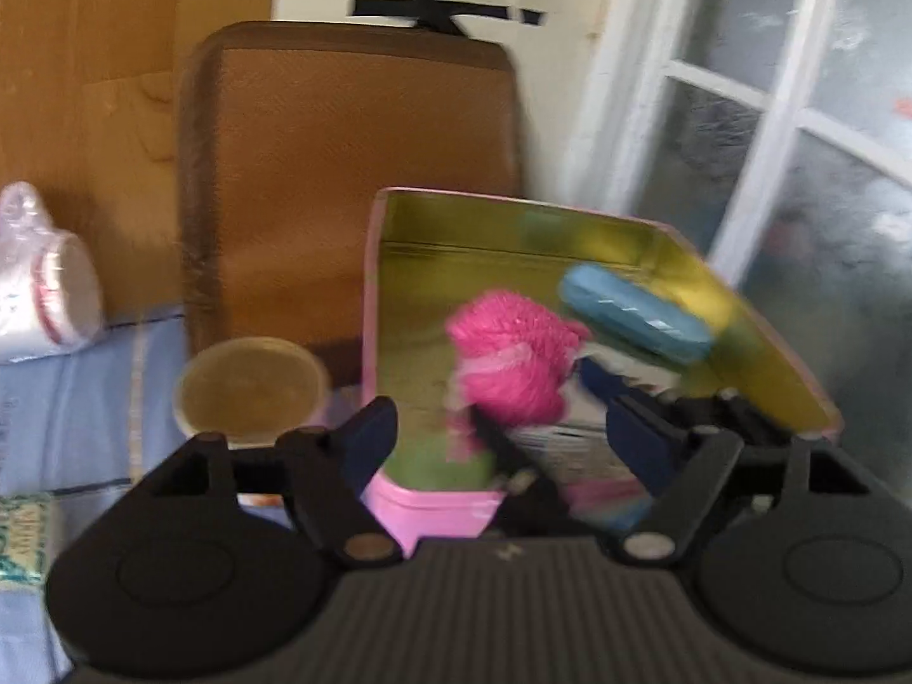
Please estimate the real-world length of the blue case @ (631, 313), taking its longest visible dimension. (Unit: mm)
I'd put the blue case @ (631, 313) at 142mm.
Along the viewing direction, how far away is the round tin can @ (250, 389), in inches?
That's 8in.
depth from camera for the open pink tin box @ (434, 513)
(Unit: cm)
It's 17cm away.
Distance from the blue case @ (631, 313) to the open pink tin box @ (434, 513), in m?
I'd say 0.26m.
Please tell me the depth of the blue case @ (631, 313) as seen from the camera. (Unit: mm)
Looks like 387mm.
